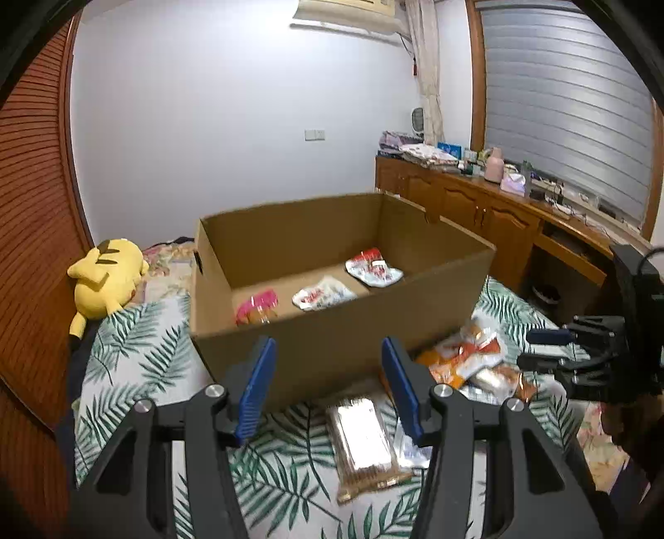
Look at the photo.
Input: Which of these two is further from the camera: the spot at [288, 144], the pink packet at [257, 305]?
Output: the spot at [288, 144]
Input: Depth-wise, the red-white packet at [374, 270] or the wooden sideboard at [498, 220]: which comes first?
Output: the red-white packet
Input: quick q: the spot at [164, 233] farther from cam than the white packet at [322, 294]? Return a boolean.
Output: true
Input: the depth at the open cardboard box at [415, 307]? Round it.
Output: approximately 0.2 metres
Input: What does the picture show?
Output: A robot gripper with blue-tipped jaws faces an open cardboard box holding a few small packets, with more packages around it on a leaf-print cloth in a room.
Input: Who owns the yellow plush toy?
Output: The photo can't show who owns the plush toy.
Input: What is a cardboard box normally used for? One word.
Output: Storage
